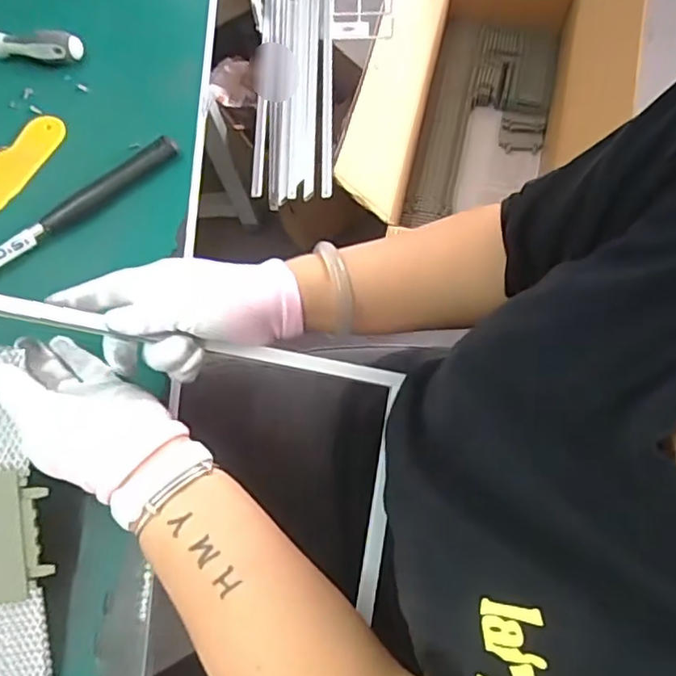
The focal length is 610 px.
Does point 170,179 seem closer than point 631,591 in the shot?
No

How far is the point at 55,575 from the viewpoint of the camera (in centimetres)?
43.3

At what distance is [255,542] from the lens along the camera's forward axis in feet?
1.257

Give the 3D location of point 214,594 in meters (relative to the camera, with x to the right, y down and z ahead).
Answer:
(-0.070, 0.150, 0.363)

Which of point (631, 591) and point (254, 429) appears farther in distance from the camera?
point (254, 429)

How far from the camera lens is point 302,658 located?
34.1 cm

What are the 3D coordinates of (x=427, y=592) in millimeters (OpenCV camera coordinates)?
(44, 123, 290)

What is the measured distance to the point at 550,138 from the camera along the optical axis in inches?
47.46

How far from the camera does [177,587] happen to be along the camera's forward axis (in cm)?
37.1

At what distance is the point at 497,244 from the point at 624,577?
0.302 meters

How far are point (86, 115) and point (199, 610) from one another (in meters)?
0.479

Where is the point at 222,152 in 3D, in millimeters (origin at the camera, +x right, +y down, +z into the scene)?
(-212, -351, 1180)

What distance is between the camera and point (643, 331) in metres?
0.265

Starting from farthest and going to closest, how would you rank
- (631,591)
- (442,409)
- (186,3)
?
(186,3) → (442,409) → (631,591)

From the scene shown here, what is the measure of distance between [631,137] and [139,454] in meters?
0.358

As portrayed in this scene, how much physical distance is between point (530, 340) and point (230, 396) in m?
0.315

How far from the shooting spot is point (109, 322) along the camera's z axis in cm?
44.4

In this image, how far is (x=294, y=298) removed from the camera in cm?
44.0

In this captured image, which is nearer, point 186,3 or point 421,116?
point 186,3

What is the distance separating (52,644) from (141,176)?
37.9 centimetres

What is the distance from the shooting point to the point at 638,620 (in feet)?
0.678

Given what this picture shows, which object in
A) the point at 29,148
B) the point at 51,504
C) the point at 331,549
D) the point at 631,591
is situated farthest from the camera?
the point at 29,148

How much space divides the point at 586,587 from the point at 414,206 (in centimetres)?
95.7
